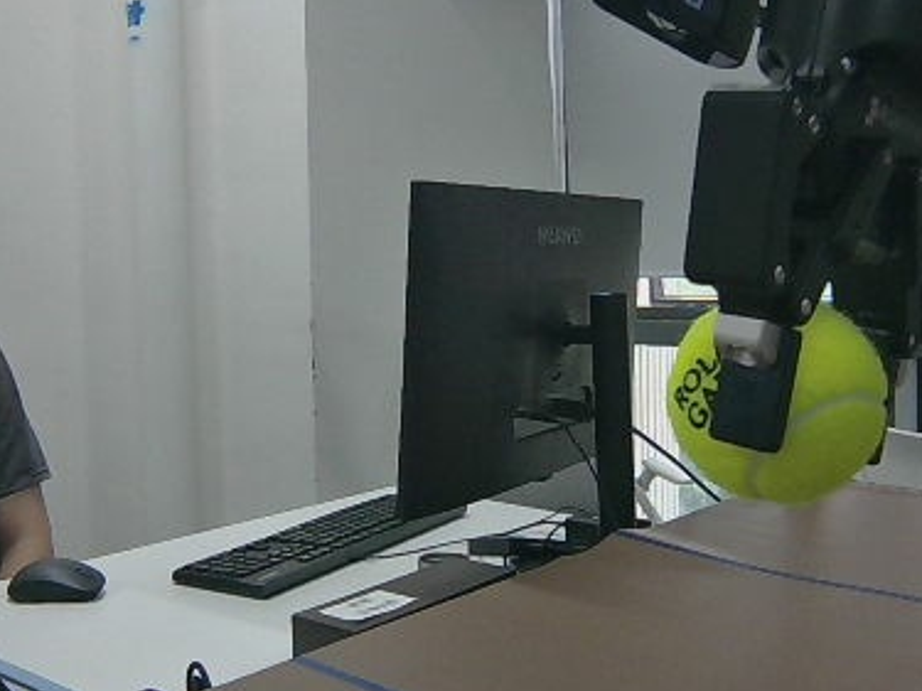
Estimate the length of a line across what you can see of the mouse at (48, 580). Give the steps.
True span ≈ 10.0 cm
Edge pixels: (11, 580), (104, 580)
Span in the image = 104 - 11 = 93 px
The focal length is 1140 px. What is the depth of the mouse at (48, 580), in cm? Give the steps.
Distance = focal length * true span / span in the image = 1140 * 10.0 / 93 = 122.6 cm
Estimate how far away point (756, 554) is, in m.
1.032
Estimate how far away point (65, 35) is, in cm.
264.0
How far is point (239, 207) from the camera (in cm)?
252.7
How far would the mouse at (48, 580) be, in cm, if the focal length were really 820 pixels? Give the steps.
Distance = focal length * true span / span in the image = 820 * 10.0 / 93 = 88.2 cm
